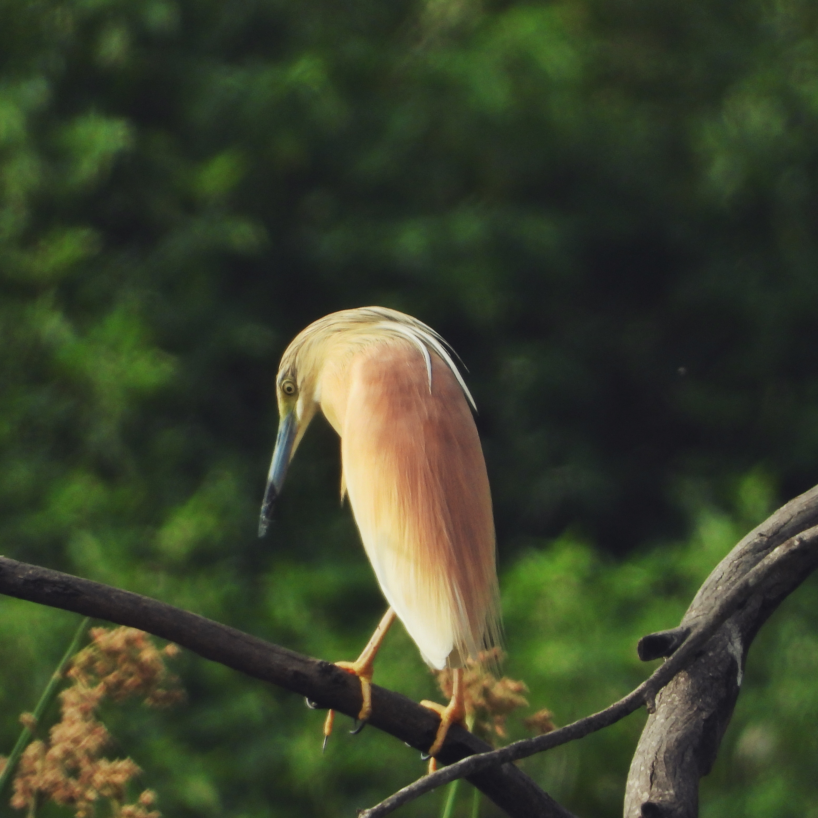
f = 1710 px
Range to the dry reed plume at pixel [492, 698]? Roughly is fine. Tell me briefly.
84 cm from the camera.
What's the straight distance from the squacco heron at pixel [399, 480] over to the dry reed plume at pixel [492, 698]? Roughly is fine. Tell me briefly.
Looks like 13 cm.
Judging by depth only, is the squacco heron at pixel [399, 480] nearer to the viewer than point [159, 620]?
No.
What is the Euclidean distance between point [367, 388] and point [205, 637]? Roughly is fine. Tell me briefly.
About 21 cm, straight-line.
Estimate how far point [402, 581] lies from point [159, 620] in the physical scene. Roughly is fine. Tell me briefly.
Around 17 cm, point to point.
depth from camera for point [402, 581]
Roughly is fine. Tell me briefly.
Around 88 cm.
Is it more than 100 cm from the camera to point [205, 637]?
No.
